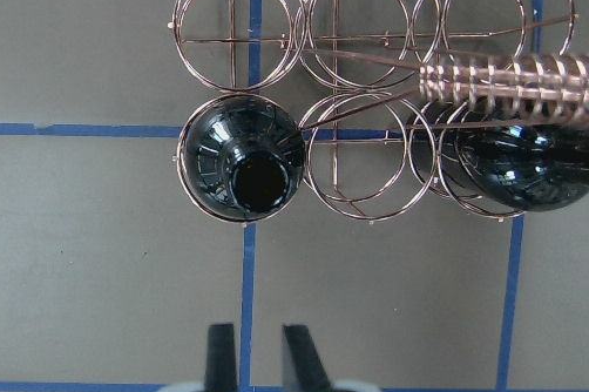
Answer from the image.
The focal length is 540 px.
- how far do the fingers have to go forward to get to the bottle @ 246,181
Use inches.
- 2.5 in
- What would it take, sideways and vertically, for the arm to point at the bottle @ 246,181 in inches?
- 0.0 in left and 1.7 in up
